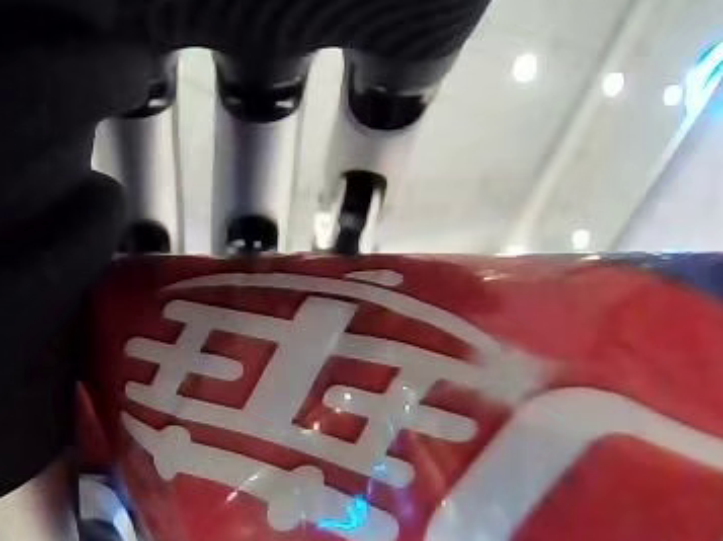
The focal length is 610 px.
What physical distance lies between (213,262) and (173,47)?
2.8 cm

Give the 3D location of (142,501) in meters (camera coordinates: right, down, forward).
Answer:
(-0.028, 0.030, 0.073)

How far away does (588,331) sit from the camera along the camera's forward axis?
68mm

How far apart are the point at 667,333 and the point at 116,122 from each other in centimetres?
9.2

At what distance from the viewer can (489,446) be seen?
0.06m

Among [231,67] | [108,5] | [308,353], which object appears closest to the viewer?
[108,5]

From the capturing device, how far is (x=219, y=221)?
13.2 centimetres

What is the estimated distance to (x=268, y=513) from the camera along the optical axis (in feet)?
0.22

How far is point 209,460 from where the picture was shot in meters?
0.07

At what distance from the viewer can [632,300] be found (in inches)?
2.74

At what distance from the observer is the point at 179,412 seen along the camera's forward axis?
0.07 metres

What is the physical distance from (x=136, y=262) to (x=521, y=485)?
0.06 m

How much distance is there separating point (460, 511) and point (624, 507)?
1.4 cm

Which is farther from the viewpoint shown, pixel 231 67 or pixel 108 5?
pixel 231 67

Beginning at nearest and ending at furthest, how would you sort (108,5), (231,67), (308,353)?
(108,5) < (308,353) < (231,67)

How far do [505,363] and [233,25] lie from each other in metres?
0.05

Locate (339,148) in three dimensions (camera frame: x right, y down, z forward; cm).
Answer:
(-0.5, -2.4, 12.6)

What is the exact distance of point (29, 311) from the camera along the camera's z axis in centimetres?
5.9

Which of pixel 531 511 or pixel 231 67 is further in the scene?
pixel 231 67

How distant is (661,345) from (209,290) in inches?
2.04

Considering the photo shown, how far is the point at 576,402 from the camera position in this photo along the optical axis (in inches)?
2.53

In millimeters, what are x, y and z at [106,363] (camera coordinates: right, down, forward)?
(-35, 12, 78)
